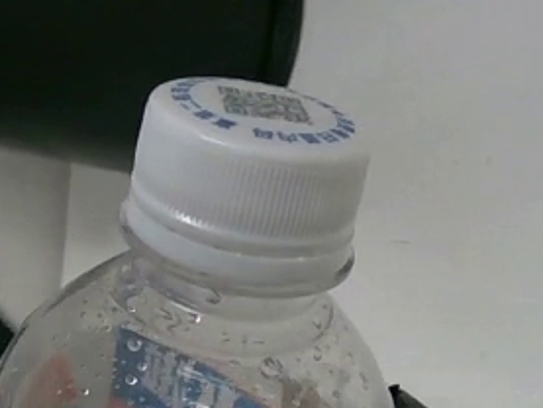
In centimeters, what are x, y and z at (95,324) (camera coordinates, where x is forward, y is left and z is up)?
(10.4, 2.4, -1.6)

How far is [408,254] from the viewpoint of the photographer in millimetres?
441

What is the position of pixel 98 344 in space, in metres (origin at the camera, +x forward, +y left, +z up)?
(0.102, 0.023, -0.019)

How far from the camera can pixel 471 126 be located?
42.6cm

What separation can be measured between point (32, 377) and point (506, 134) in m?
0.347

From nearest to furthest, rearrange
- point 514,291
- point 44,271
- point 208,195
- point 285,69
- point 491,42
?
point 208,195
point 514,291
point 491,42
point 285,69
point 44,271

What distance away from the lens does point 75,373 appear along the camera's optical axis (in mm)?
100

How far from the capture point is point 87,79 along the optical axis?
46.3cm

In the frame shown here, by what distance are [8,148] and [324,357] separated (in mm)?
438

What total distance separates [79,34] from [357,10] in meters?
0.172

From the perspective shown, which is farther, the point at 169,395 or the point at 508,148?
the point at 508,148

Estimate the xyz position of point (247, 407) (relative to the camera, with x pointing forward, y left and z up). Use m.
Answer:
(0.098, 0.003, -0.026)

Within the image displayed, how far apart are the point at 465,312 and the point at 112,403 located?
33.6cm

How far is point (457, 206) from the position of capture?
423mm

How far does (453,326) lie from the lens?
16.21 inches

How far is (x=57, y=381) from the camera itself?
0.329 ft

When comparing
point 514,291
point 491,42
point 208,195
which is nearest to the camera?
point 208,195

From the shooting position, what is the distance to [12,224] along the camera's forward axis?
2.378ft

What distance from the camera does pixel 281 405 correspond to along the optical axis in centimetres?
10.1

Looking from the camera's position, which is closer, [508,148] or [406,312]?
[508,148]

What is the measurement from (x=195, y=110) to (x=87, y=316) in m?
0.032

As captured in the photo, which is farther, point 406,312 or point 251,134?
point 406,312

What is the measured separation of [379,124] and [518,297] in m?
0.138
